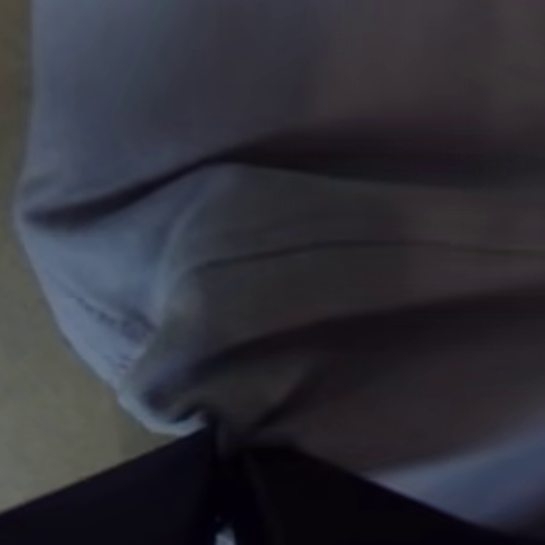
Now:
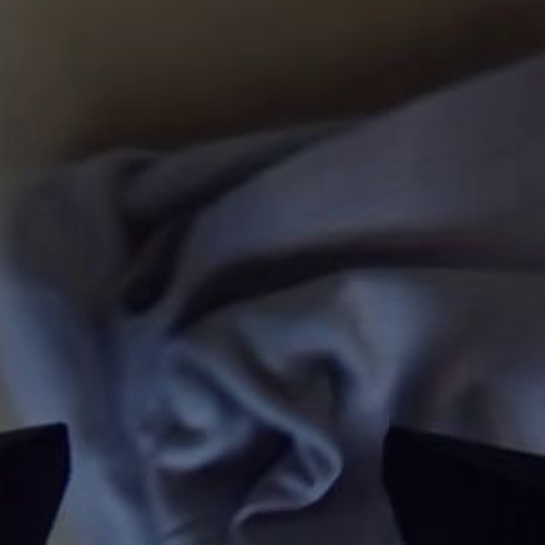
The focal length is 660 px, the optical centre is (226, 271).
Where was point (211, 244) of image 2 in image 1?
out of view
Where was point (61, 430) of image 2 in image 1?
on the gripper
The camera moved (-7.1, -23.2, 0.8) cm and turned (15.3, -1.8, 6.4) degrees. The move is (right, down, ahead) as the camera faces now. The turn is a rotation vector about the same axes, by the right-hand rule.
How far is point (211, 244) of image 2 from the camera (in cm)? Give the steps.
Match in image 1: out of view, so can't triangulate
Estimated depth ≈ 12.7 cm
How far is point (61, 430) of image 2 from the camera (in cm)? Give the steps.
Match in image 1: it moves with the camera, so can't triangulate
Estimated depth ≈ 10.4 cm
